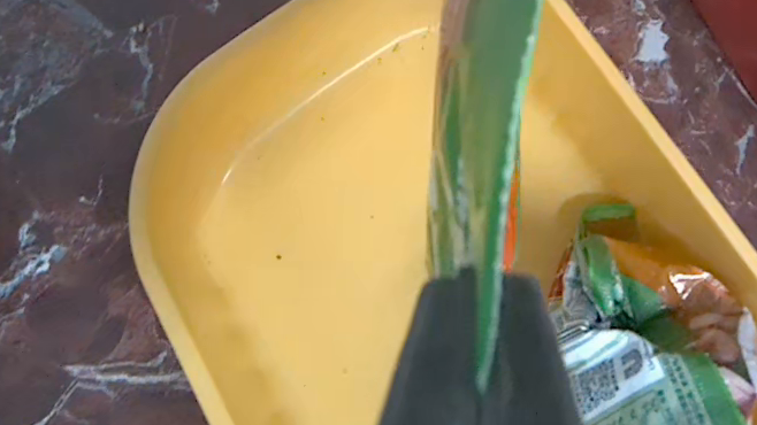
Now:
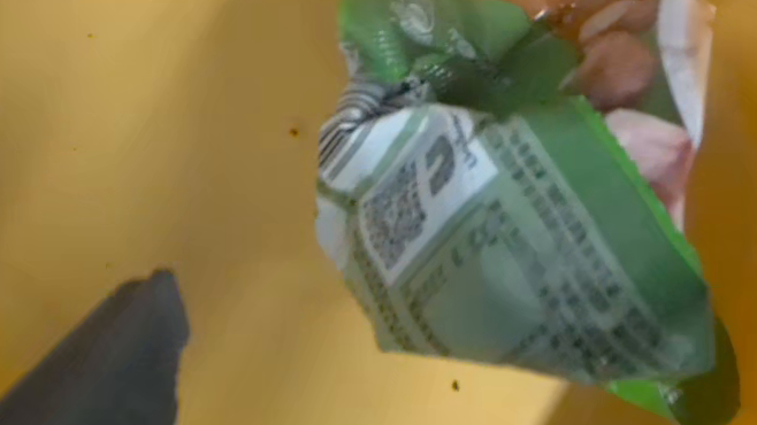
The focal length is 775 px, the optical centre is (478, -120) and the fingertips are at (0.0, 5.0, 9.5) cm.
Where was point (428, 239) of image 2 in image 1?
[617, 401]
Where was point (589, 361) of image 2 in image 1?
out of view
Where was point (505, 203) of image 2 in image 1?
[665, 393]
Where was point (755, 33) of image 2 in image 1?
out of view
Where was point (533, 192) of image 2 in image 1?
[680, 392]
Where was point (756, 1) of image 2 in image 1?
out of view
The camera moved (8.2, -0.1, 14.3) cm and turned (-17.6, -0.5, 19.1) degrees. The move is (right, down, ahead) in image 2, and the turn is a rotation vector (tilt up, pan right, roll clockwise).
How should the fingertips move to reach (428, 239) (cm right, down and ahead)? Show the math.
Match in image 1: (617, 401)
Lens distortion: small
With the camera's turn undone = (617, 401) rotated by (17.6, 0.5, -19.1) degrees = (712, 49)
Parallax in x = 712 - 428 = 284 px
Pixels from centre = 712 - 478 = 234 px
Depth = (focal length × move right - pixels from centre × move ahead) / parallax = (775 × 8.2 - 234 × 14.3) / 284 = (6355 - 3346.2) / 284 = 3008.8 / 284 = 10.6 cm
Right of the camera ≈ -0.7 cm
Down from the camera ≈ 4.6 cm
From the fingertips = (right, down, depth) - fingertips = (-0.7, 4.6, 10.6) - (0.0, 5.0, 9.5) = (-0.7, -0.4, 1.1) cm
Between the fingers? maybe
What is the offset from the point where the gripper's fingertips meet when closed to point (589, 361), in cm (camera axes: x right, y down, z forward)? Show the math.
Match in image 1: out of view, so can't triangulate
Depth by eye ≈ 9.9 cm
Right of the camera ≈ 1.4 cm
Down from the camera ≈ 5.8 cm
From the fingertips = (right, down, depth) - fingertips = (1.4, 5.8, 9.9) - (0.0, 5.0, 9.5) = (1.4, 0.8, 0.4) cm
Between the fingers? yes
